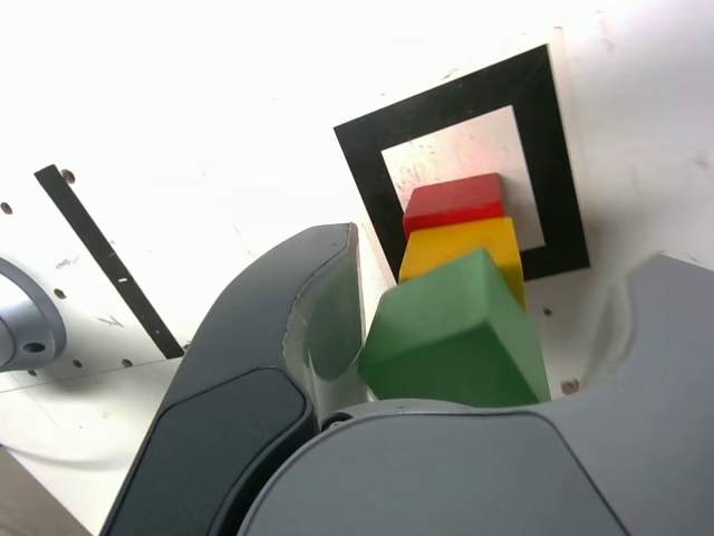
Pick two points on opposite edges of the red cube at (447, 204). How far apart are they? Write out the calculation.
Actual span ≈ 4.1 cm
Endpoints: (404, 215), (500, 191)
Apparent span = √((500 − 404)² + (215 − 191)²) = 99 px
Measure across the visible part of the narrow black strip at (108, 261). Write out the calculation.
Actual span ≈ 14.9 cm
Endpoints: (43, 169), (176, 356)
Apparent span = √((176 − 43)² + (356 − 169)²) = 229 px
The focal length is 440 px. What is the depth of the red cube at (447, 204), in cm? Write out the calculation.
Distance from the camera = focal length × actual span ÷ apparent span = 440 × 4.1 ÷ 99 = 18.2 cm
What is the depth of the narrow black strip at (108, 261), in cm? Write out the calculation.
Distance from the camera = focal length × actual span ÷ apparent span = 440 × 14.9 ÷ 229 = 28.6 cm
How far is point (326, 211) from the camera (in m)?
0.233
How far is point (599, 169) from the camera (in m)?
0.192
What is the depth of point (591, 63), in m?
0.174
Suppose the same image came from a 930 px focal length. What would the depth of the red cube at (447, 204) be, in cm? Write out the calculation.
Distance from the camera = focal length × actual span ÷ apparent span = 930 × 4.1 ÷ 99 = 38.5 cm
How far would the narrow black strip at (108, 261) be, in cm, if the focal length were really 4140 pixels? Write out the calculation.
Distance from the camera = focal length × actual span ÷ apparent span = 4140 × 14.9 ÷ 229 = 269.4 cm
